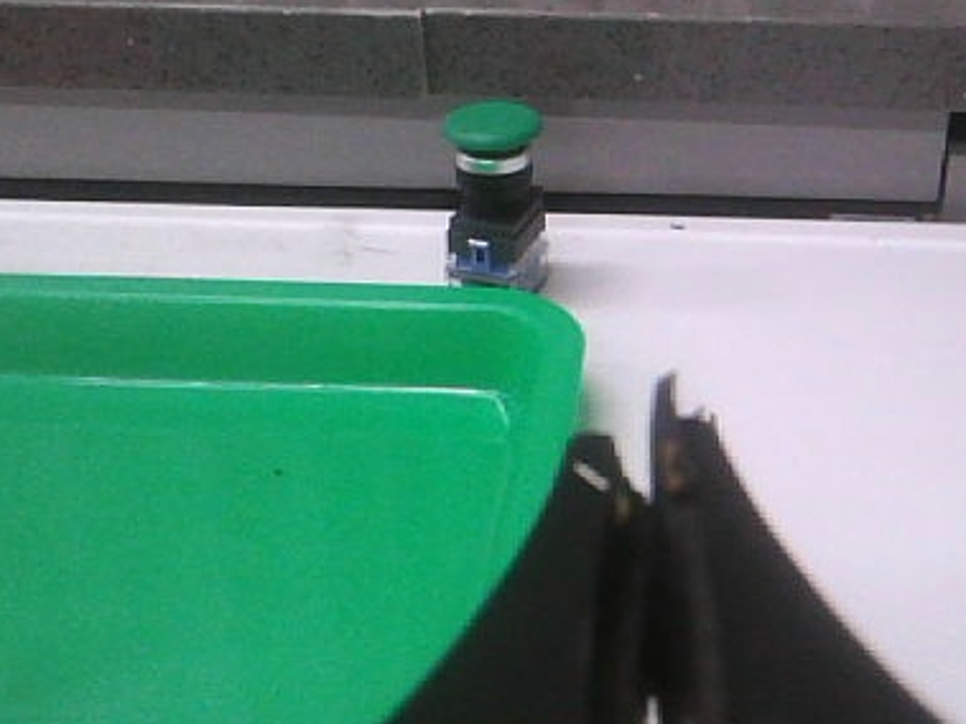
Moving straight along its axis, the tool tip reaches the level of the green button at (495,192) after 0.34 m.
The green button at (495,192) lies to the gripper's left.
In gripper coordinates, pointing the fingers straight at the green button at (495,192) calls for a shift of 0.05 m left and 0.10 m down.
